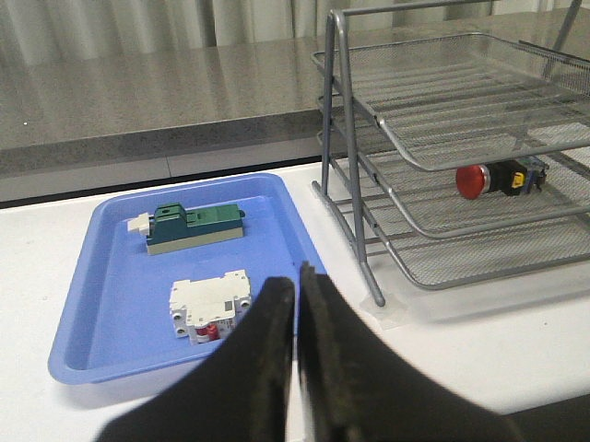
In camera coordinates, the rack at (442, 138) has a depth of 0.419 m.
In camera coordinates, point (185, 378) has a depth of 0.072 m.
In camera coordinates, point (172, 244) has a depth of 0.559 m.
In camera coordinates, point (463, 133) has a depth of 0.427 m.
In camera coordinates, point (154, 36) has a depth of 1.218 m.
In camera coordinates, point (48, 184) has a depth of 0.700 m.
